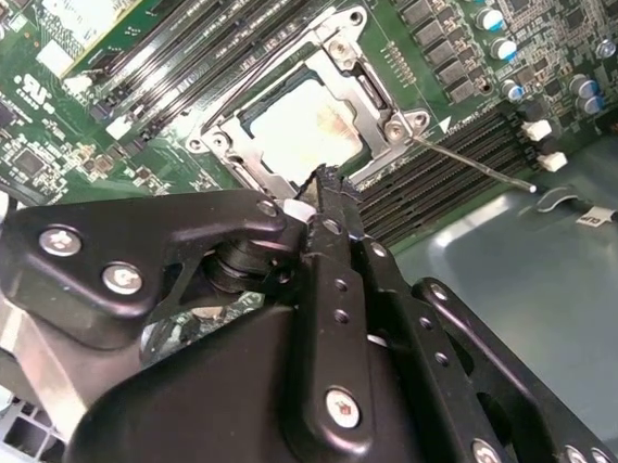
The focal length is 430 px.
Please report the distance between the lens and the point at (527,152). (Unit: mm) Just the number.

202

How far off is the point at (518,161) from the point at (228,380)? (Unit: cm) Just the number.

20

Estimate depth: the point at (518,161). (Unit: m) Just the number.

0.21

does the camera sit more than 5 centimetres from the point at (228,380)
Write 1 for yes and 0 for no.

1

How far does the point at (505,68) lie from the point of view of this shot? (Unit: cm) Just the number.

19

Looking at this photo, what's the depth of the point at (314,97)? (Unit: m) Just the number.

0.19

